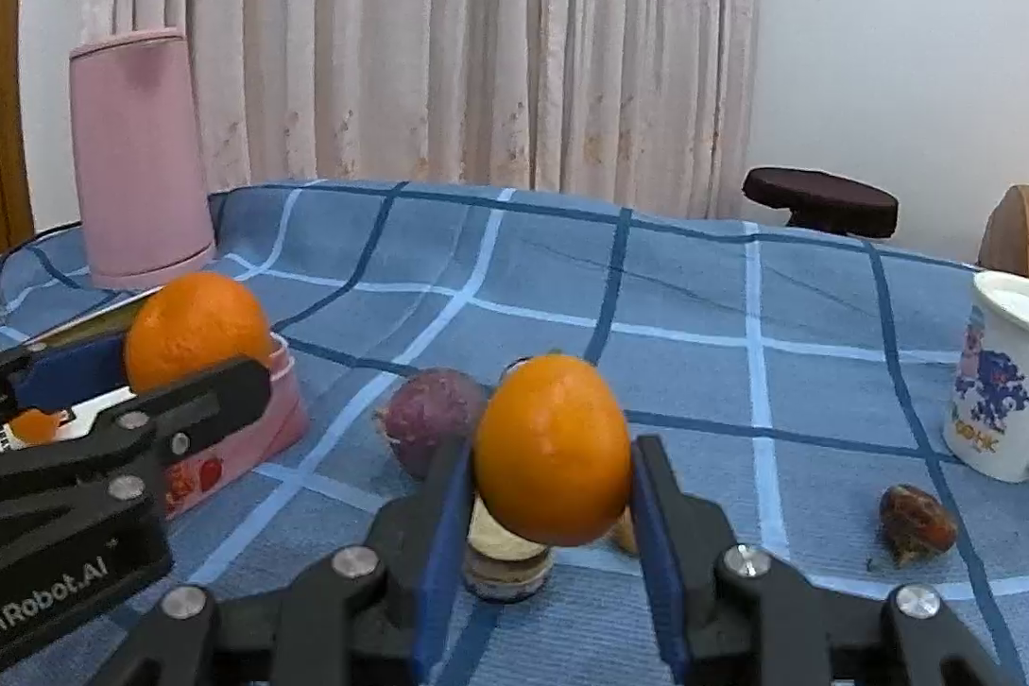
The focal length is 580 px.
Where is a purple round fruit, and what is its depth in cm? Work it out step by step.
Location: (427, 418)
Edges: (391, 447), (475, 380)
Size in the image = sqrt((475 - 391)^2 + (447 - 380)^2) = 107 px
Real size ≈ 4.6 cm
Depth = focal length * real size / size in the image = 580 * 4.6 / 107 = 24.9 cm
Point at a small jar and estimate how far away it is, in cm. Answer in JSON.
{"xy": [505, 564], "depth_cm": 18.1}
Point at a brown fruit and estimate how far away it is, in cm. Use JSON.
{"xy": [916, 523], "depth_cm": 18.9}
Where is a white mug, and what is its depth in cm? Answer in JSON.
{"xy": [1022, 389], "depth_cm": 22.1}
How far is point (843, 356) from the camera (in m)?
0.36
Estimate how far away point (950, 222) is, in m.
2.01
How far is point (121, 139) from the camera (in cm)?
38.4
